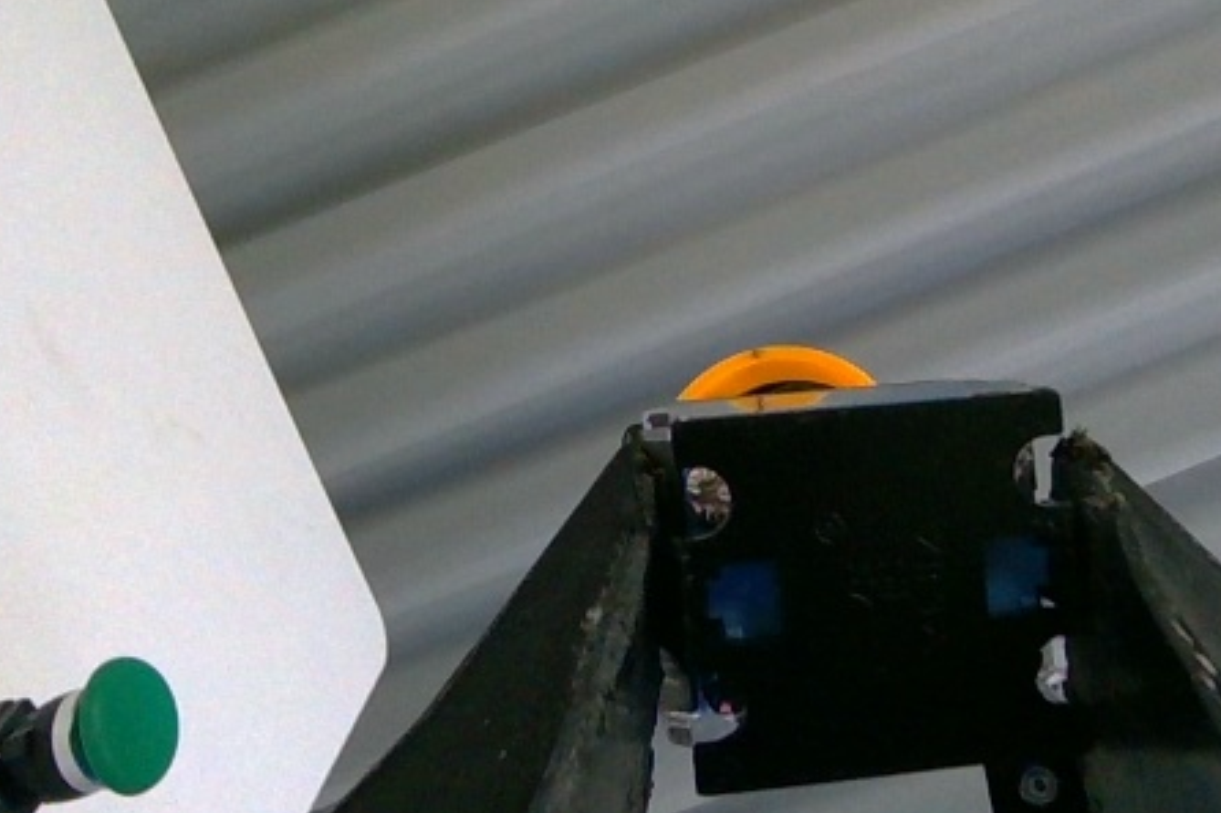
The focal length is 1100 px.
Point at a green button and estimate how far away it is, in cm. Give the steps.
Position in the image: (86, 732)
Edge pixels: (124, 658), (124, 795)
Span in pixels = 795 - 658 = 137 px
Physical span ~ 3.9 cm
Depth = focal length * physical span / span in pixels = 1100 * 3.9 / 137 = 31.3 cm
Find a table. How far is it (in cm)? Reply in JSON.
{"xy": [36, 272], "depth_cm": 50.4}
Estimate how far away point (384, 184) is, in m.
0.853
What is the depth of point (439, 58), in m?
0.845
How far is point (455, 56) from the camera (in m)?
0.846
